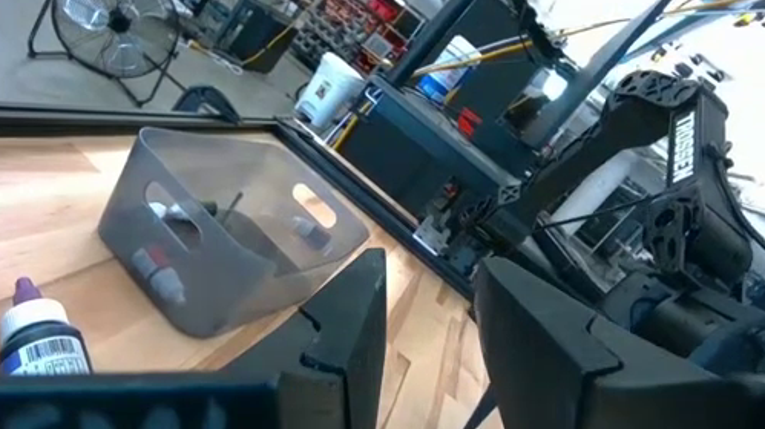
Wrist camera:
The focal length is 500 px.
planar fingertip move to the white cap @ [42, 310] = Left 17.2 cm and down 7.7 cm
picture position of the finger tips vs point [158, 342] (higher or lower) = Higher
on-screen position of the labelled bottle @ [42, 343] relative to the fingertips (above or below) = Below
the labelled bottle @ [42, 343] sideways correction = Left 16.1 cm
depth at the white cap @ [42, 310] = 22.9 cm
